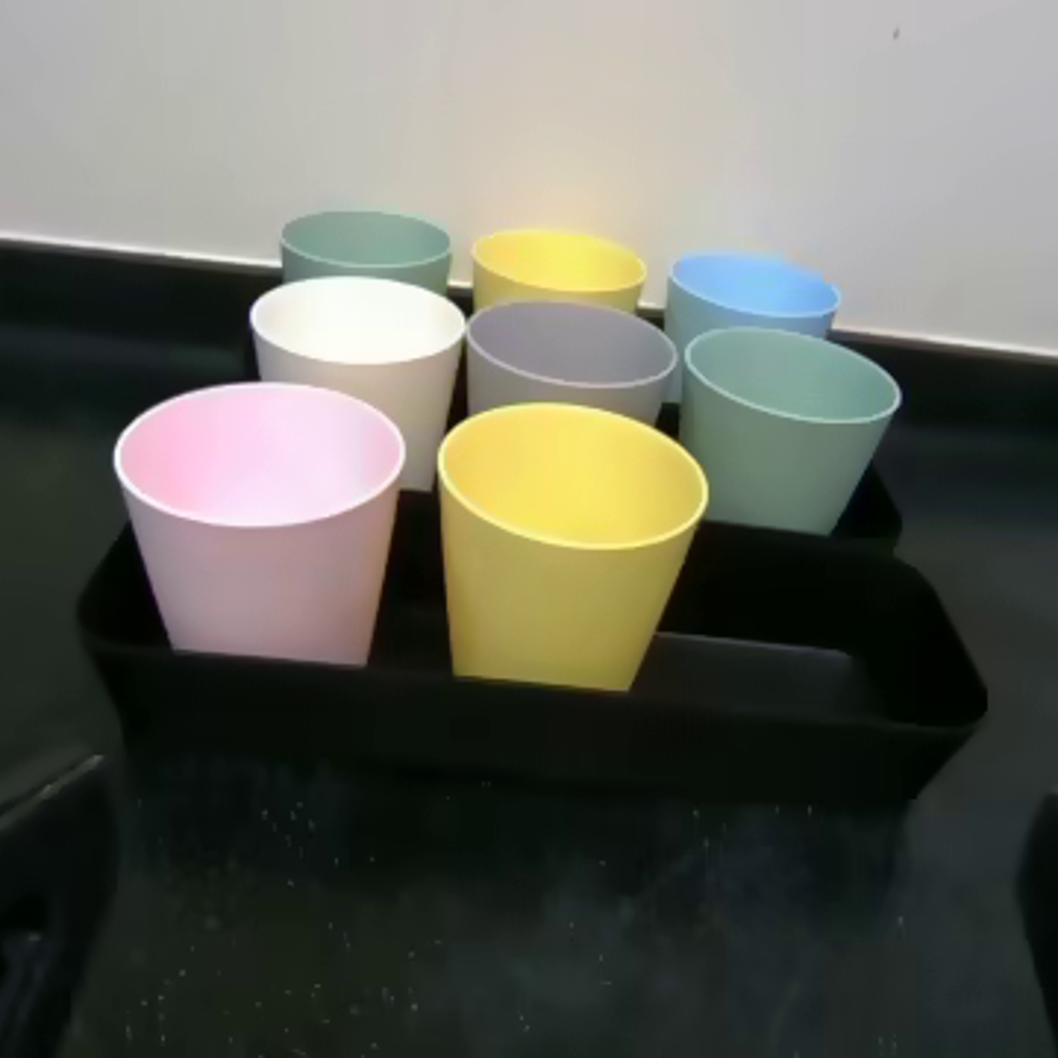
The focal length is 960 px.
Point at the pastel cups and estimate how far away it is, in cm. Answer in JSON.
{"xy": [568, 559], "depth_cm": 24.6}
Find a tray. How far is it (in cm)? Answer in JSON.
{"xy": [542, 739], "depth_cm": 27.5}
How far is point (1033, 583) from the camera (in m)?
0.409
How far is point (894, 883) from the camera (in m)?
0.270
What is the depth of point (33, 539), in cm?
36.6
